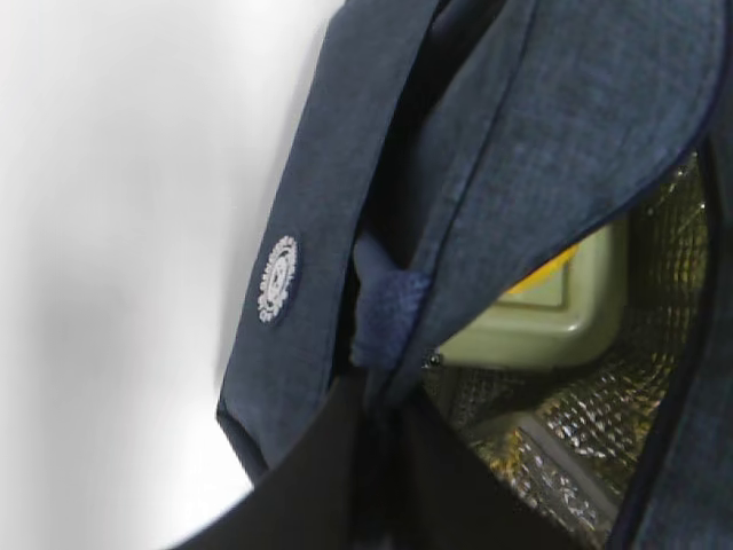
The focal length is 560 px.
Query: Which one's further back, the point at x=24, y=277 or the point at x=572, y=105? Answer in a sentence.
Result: Comparing the point at x=572, y=105 and the point at x=24, y=277, the more distant object is the point at x=24, y=277.
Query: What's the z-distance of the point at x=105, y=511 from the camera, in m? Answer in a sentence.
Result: Seen from the camera, the point at x=105, y=511 lies at a depth of 0.287 m.
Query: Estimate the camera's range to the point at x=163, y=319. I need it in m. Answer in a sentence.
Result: From the lens, the point at x=163, y=319 is about 0.304 m away.
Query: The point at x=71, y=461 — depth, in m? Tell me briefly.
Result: The point at x=71, y=461 sits 0.289 m from the camera.
